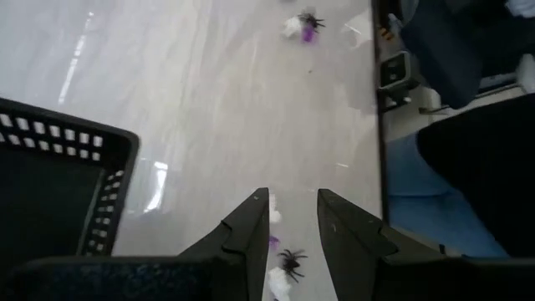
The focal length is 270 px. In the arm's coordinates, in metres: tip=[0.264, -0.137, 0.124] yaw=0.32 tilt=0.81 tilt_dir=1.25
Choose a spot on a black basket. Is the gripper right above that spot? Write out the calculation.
Black basket: at (68, 155)
Spot straight below the gripper: (195, 214)
Offset right in the image ≈ -0.089 m
Offset up in the image ≈ 0.034 m
Image right, in the arm's axes = (cos(yaw), sin(yaw)) = (cos(0.32), sin(0.32)) = (0.949, 0.315)
Image up, in the arm's axes = (-sin(yaw), cos(yaw)) = (-0.315, 0.949)
Move = offset right × image right + offset up × image up = -0.089 × (0.949, 0.315) + 0.034 × (-0.315, 0.949) = (-0.095, 0.004) m
New position = tip + move = (0.264, -0.137) + (-0.095, 0.004) = (0.169, -0.133) m
Distance to move = √((-0.095)² + 0.004²) = 0.095 m
Lined up (within 0.02 m)? 0.095 ≥ 0.02, so no
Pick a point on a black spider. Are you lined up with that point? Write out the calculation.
Black spider: at (307, 17)
Spot straight below the gripper: (195, 214)
Offset right in the image ≈ 0.116 m
Offset up in the image ≈ 0.235 m
Image right, in the arm's axes = (cos(yaw), sin(yaw)) = (cos(0.32), sin(0.32)) = (0.949, 0.315)
Image up, in the arm's axes = (-sin(yaw), cos(yaw)) = (-0.315, 0.949)
Move = offset right × image right + offset up × image up = 0.116 × (0.949, 0.315) + 0.235 × (-0.315, 0.949) = (0.036, 0.260) m
New position = tip + move = (0.264, -0.137) + (0.036, 0.260) = (0.300, 0.123) m
Distance to move = √(0.036² + 0.260²) = 0.262 m
Lined up (within 0.02 m)? 0.262 ≥ 0.02, so no
